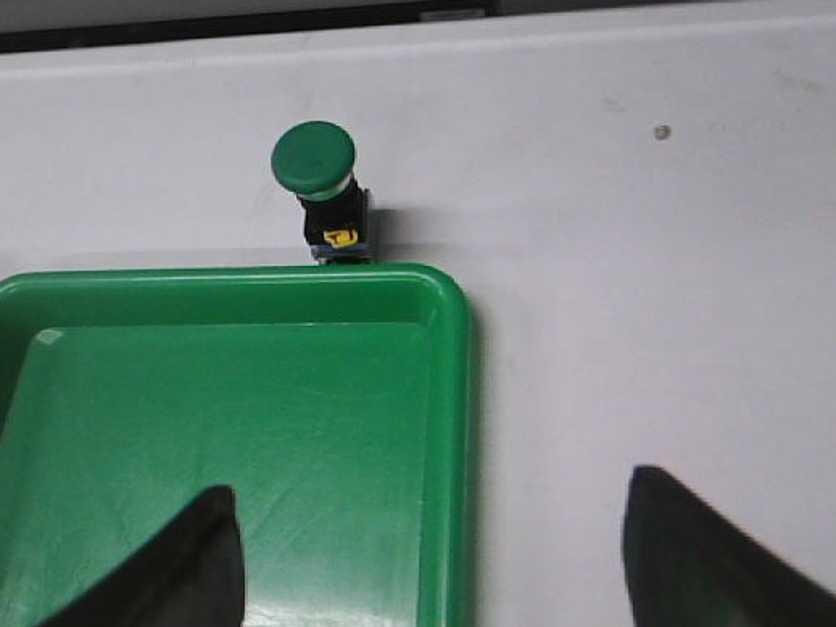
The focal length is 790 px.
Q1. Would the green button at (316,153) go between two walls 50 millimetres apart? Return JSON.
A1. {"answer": true}

